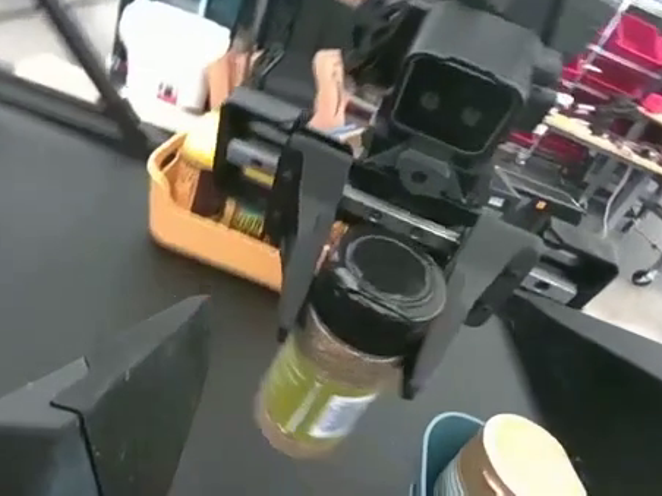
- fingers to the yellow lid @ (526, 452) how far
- 20.1 cm
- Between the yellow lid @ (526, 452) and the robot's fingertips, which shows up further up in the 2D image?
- The robot's fingertips
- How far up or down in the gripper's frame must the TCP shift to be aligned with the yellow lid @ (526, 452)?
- 14.3 cm down
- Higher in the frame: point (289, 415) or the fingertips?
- The fingertips
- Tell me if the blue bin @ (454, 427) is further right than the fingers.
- Yep
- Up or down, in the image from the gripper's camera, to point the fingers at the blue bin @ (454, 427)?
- Down
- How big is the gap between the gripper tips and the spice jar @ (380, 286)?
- 4.6 cm
